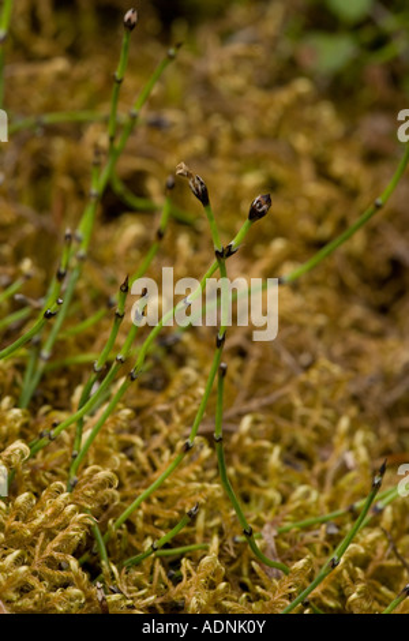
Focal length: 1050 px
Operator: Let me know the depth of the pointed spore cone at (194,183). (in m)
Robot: 0.115 m
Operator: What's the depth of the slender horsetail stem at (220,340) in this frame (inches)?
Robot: 4.8 in
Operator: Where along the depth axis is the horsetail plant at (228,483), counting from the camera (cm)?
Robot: 12.5 cm
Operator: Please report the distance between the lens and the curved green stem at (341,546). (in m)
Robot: 0.126 m
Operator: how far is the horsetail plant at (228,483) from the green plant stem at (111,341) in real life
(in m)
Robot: 0.022 m
